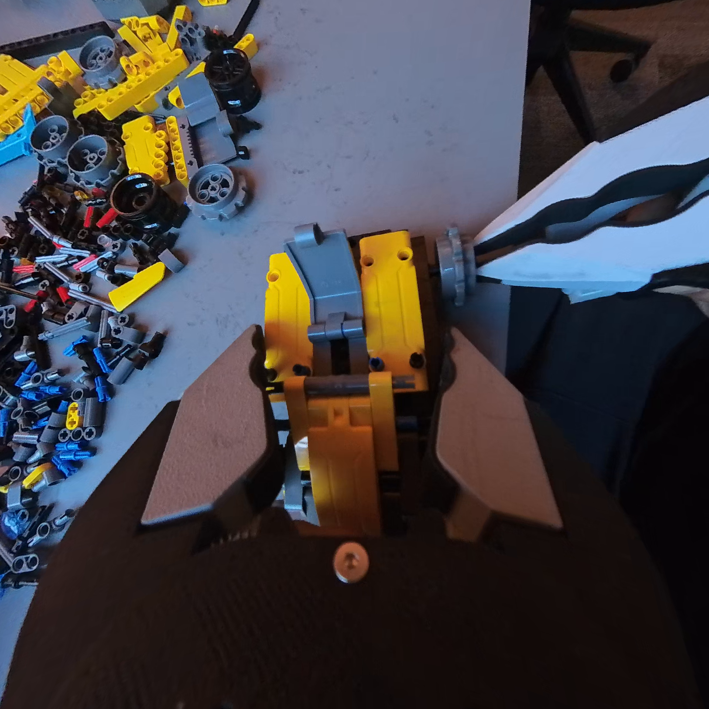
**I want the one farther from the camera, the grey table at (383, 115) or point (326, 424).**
The grey table at (383, 115).

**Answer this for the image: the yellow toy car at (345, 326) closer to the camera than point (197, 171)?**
Yes.

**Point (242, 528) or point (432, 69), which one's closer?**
Point (242, 528).

